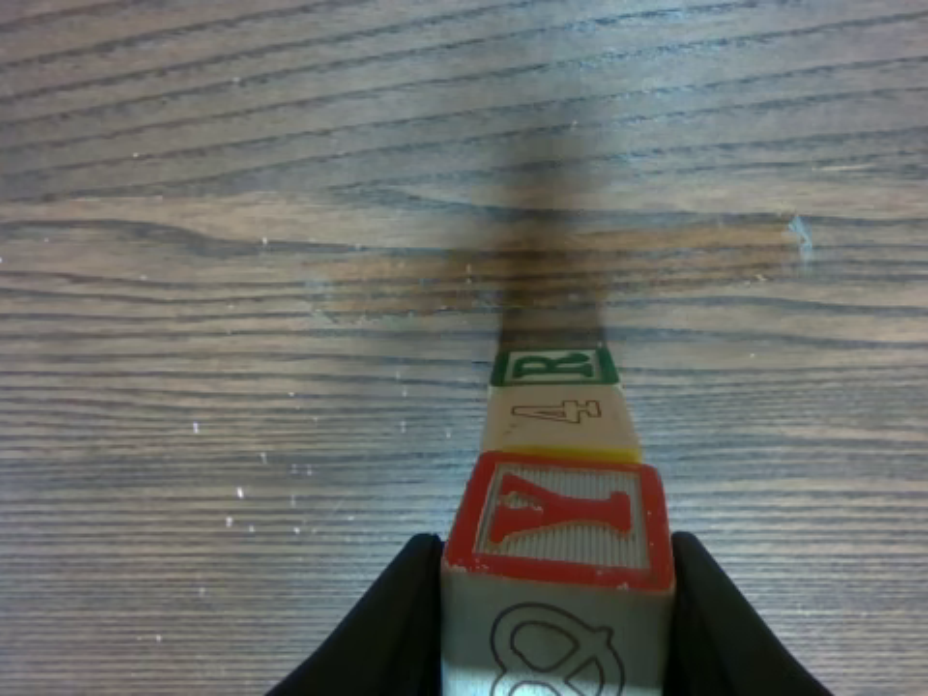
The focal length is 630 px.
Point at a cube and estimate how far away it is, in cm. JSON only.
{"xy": [557, 573], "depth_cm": 8.2}
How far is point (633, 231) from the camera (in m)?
0.161
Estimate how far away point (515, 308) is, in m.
0.167
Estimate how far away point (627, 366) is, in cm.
17.1
